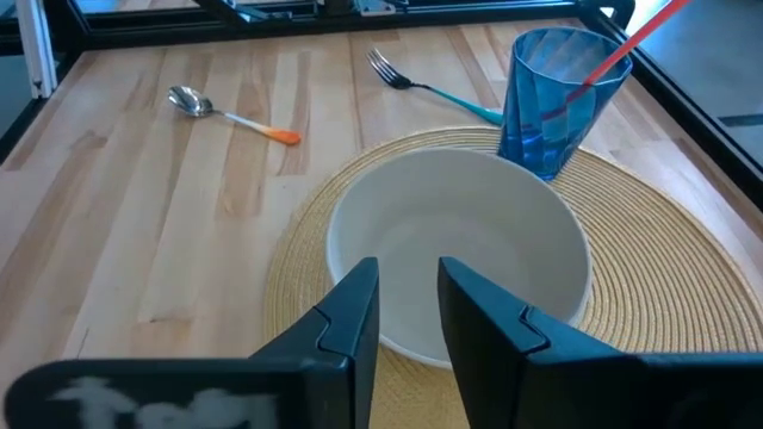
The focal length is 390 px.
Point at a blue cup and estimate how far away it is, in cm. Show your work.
Position in the image: (552, 107)
Opposite edges: (511, 67), (592, 123)
Size in the image = sqrt((592 - 511)**2 + (123 - 67)**2) = 98 px
Physical size ~ 8.0 cm
Depth = focal length * physical size / size in the image = 390 * 8.0 / 98 = 31.8 cm
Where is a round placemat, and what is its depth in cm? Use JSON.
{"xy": [674, 303], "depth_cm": 28.8}
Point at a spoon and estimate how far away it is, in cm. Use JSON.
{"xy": [184, 95], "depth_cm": 43.3}
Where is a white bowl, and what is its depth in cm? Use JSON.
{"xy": [448, 201], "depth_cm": 32.5}
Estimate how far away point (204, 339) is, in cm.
28.0
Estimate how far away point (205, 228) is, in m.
0.342
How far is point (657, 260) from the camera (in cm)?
31.2
